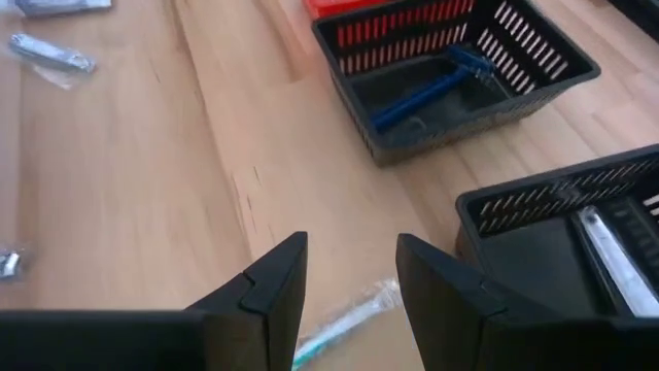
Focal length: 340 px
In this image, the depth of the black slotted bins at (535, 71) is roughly 0.24 m.
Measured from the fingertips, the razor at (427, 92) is 0.18 m away.
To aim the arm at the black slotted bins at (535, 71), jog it 0.14 m to the right and 0.05 m up.
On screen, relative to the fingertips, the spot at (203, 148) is higher.
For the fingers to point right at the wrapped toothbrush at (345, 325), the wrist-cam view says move down.
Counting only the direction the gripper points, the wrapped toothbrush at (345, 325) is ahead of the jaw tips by 0.05 m.
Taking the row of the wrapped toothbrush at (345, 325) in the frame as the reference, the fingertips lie above it.
